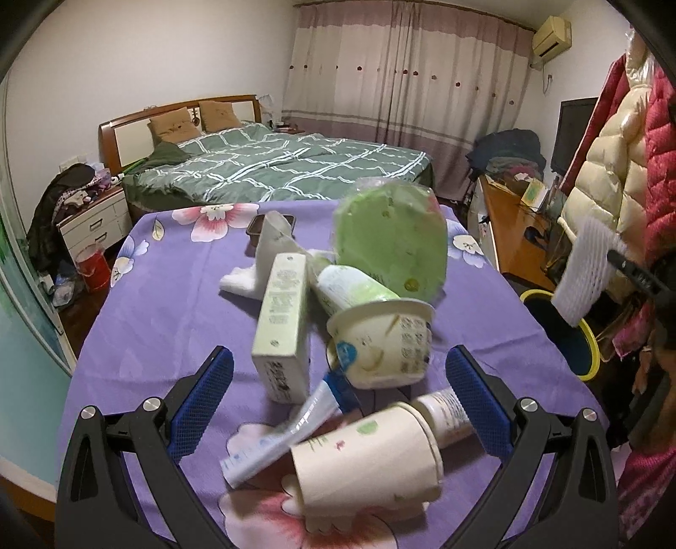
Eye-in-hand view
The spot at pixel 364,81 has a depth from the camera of 2.463 metres.
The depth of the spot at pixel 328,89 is 2.667 metres.
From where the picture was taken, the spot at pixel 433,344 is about 0.263 metres away.
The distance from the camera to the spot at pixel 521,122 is 1.992 metres.
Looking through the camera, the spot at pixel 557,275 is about 0.663 metres away.
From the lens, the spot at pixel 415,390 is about 0.218 metres away.
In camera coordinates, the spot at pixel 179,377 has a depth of 0.202 metres.
